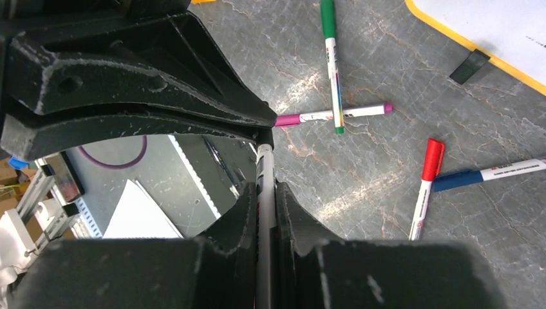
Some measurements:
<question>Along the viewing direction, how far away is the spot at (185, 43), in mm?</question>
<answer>144</answer>
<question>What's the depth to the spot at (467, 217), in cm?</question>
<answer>27.3</answer>
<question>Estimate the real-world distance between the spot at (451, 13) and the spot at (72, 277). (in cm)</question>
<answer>28.1</answer>
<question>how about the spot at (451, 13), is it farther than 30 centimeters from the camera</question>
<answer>No.</answer>
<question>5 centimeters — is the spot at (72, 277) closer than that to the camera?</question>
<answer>Yes.</answer>
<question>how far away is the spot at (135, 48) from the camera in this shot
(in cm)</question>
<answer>12.5</answer>
